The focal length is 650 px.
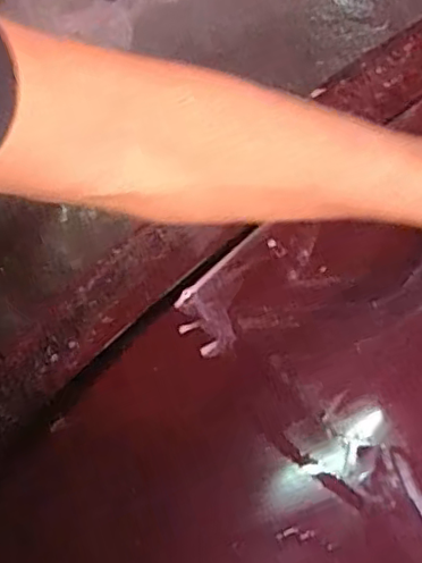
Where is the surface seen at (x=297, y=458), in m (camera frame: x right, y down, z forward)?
(0.057, 0.113, 0.467)

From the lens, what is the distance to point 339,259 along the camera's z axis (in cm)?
50.0

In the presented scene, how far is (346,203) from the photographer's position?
359mm

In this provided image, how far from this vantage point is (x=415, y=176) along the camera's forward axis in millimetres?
364

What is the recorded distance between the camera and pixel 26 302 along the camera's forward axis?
1.30 metres

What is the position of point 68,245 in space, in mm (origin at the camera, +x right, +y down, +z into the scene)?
(-287, -76, 1314)

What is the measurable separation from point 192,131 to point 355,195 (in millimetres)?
110

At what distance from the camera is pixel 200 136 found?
293 mm

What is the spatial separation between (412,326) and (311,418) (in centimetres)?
9.3

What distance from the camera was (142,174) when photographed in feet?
0.98

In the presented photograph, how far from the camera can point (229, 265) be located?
52.9cm

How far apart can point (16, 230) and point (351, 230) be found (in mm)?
932

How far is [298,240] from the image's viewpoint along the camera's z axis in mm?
515

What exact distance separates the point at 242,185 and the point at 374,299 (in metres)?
0.20

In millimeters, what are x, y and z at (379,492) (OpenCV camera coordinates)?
(105, 127, 445)

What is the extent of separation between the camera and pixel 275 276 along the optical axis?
512 mm
